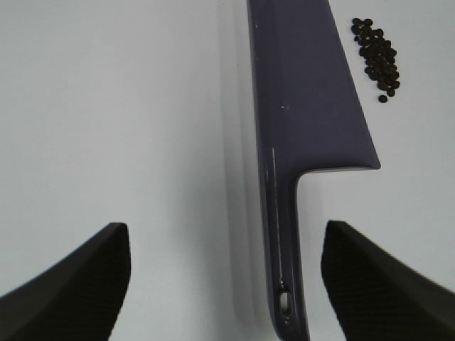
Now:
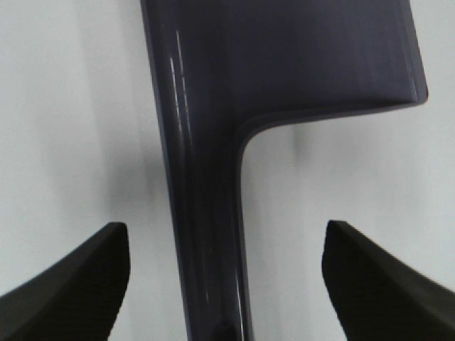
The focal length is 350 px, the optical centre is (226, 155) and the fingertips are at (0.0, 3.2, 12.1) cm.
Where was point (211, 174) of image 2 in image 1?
[281, 196]
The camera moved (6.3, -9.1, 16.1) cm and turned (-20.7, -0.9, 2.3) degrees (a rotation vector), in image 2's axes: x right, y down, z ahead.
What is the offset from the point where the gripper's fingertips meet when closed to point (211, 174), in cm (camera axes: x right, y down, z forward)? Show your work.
Match in image 1: (281, 196)
Lens distortion: small
With the camera's turn undone = (281, 196) rotated by (20.7, 0.9, -2.3) degrees = (287, 65)
Parallax in y = 65 - 174 = -109 px
Pixels from centre = 65 - 155 = -90 px
Depth = (focal length * move down - pixels from centre * move ahead) / parallax = (350 * (-9.1) - (-90) * 16.1) / (-109) = (-3185 - (-1449)) / (-109) = -1736 / (-109) = 15.9 cm
Right of the camera = (x - centre x) * depth / focal length = (211 - 226) * 15.9 / 350 = -0.7 cm
Down from the camera = (y - centre y) * depth / focal length = (174 - 155) * 15.9 / 350 = 0.9 cm
Offset = (right, down, depth) - fingertips = (-0.7, 0.9, 15.9) - (0.0, 3.2, 12.1) = (-0.7, -2.3, 3.8) cm
Between the fingers? no
